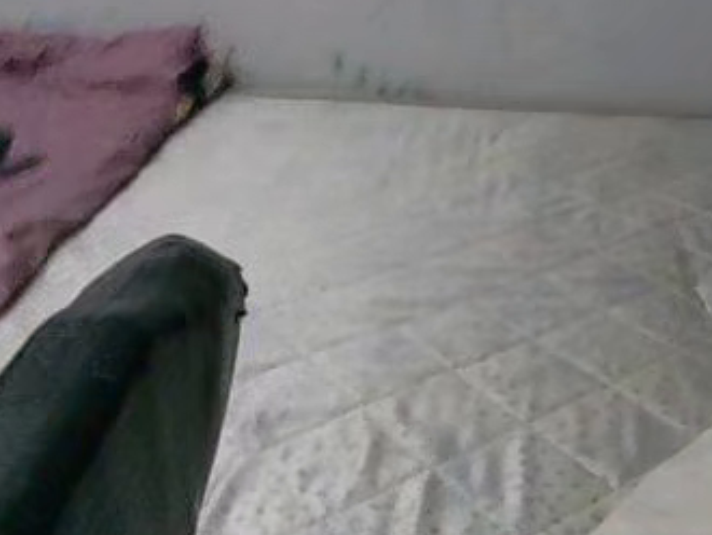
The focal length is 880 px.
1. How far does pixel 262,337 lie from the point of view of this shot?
85.5 cm from the camera.
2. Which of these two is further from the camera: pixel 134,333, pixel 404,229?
Pixel 404,229 lies farther out.
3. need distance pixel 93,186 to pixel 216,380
Estimated: 110.1 cm.
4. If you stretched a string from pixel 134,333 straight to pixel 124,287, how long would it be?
1.0 cm or so.
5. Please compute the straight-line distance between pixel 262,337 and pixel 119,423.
Close to 79.0 cm.
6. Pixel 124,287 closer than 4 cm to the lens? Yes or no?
No
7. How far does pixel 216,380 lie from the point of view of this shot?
Maybe 9.6 cm.
